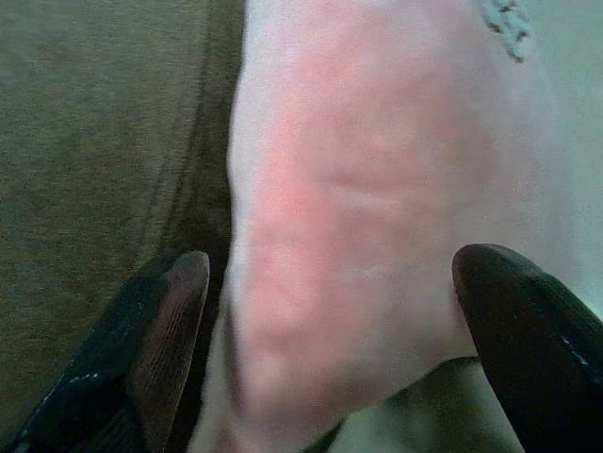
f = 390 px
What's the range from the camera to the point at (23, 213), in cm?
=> approximately 14.0 centimeters
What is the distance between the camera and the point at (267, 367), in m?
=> approximately 0.093 meters
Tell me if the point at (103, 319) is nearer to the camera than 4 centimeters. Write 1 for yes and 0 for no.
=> 0
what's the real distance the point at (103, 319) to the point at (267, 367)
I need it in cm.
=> approximately 4.1 centimeters
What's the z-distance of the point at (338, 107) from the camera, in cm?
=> approximately 10.4 centimeters
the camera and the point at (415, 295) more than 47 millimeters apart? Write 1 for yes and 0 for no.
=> 1
